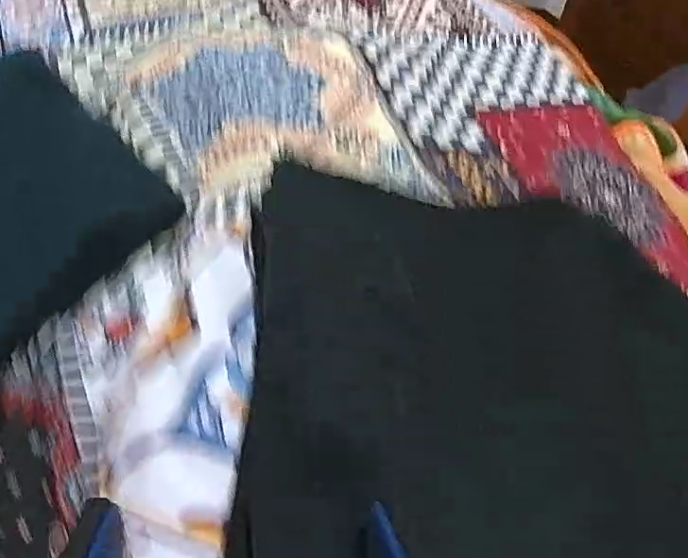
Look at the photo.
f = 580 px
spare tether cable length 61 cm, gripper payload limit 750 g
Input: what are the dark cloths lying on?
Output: a multicolored patterned cover
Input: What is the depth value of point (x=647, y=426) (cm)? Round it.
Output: 19 centimetres.
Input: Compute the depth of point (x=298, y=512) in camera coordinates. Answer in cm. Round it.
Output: 14 centimetres.
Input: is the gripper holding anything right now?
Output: No, nothing is visibly held between the blue-tipped fingers at the bottom edge.
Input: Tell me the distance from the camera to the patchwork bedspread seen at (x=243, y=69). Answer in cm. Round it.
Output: 38 centimetres.
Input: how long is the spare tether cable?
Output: 61 cm
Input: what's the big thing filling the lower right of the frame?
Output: It's a black piece of fabric, laid out fairly flat.
